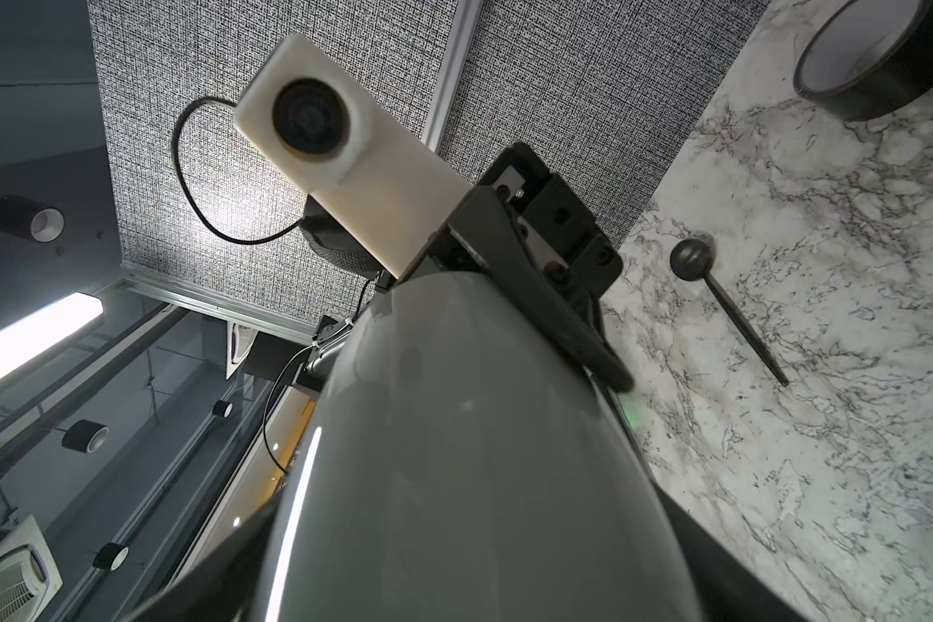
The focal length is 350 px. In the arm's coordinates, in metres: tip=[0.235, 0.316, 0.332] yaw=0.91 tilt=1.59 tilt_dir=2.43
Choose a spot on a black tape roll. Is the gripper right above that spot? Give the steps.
Black tape roll: at (870, 81)
Where the gripper would land: right of the picture
Gap right in the picture ≈ 0.245 m, after correcting for the viewing angle (in raw pixels, the point is left of the landing spot)
Gap up in the picture ≈ 0.257 m
Picture right, in the arm's axes = (cos(yaw), sin(yaw)) = (cos(0.91), sin(0.91)) = (0.614, 0.790)
Picture up, in the arm's axes = (-sin(yaw), cos(yaw)) = (-0.790, 0.614)
Move = gap right * picture right + gap up * picture up = 0.245 * (0.614, 0.790) + 0.257 * (-0.790, 0.614) = (-0.053, 0.351) m
Target = tip + move = (0.235, 0.316) + (-0.053, 0.351) = (0.182, 0.667) m
Length of the move = sqrt((-0.053)^2 + 0.351^2) = 0.355 m
Lined up (within 0.02 m)? 0.355 >= 0.02, so no
